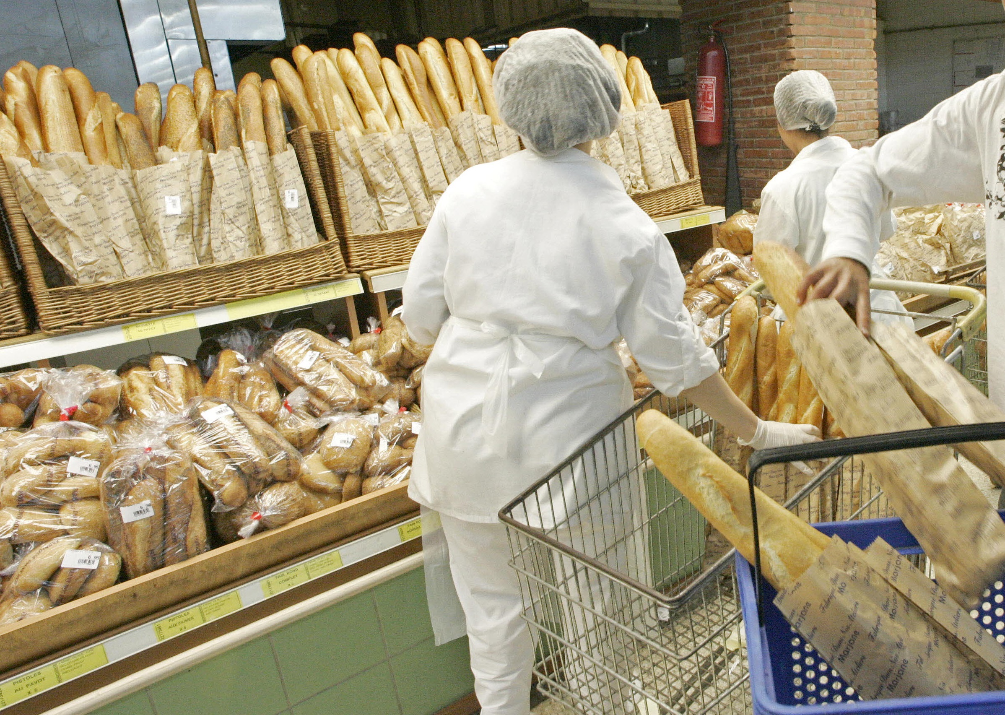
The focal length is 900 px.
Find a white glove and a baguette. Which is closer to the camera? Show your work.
White glove: pixel (781, 435), depth ≈ 156.8 cm
Baguette: pixel (731, 502), depth ≈ 112.0 cm
Compare the depths: 112.0 < 156.8
Closer to the camera: baguette
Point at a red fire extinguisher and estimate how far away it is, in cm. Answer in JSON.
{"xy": [710, 92], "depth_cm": 432.9}
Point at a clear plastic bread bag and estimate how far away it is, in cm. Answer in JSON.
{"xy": [154, 504], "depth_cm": 169.6}
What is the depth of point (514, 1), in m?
5.000
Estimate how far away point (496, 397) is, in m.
1.572
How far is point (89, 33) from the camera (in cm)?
275.7
